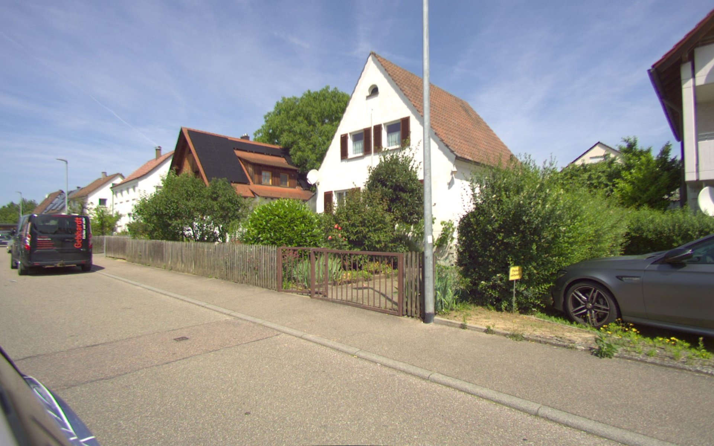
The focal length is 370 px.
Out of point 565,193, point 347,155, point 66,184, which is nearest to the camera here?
point 565,193

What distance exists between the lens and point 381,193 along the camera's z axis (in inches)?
460

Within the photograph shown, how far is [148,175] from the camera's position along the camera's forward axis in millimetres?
41568

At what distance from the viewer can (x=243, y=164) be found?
31136 millimetres

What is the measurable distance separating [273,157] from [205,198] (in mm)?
21149

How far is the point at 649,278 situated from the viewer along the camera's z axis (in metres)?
4.60

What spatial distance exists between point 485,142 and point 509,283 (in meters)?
14.8

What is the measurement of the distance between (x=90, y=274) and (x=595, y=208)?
14617 millimetres

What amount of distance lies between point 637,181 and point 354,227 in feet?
59.6

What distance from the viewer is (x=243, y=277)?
32.1 ft

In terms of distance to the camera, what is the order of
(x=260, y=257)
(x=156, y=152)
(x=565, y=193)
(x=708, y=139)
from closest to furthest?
1. (x=565, y=193)
2. (x=260, y=257)
3. (x=708, y=139)
4. (x=156, y=152)

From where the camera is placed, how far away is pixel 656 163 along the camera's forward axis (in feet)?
66.8

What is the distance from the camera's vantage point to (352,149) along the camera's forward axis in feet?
59.4

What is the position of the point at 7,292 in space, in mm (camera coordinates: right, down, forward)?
(-8428, 1677, 9091)

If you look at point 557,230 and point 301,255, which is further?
point 301,255

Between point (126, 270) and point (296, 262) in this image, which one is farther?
point (126, 270)

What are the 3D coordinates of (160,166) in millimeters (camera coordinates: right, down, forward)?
(-21869, -6181, 42428)

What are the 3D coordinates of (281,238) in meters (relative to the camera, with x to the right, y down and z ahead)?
(-1.82, 0.41, 9.65)

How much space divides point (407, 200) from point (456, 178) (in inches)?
134

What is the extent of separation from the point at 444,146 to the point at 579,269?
31.3ft

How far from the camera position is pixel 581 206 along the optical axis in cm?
592

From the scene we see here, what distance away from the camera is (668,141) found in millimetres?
19836
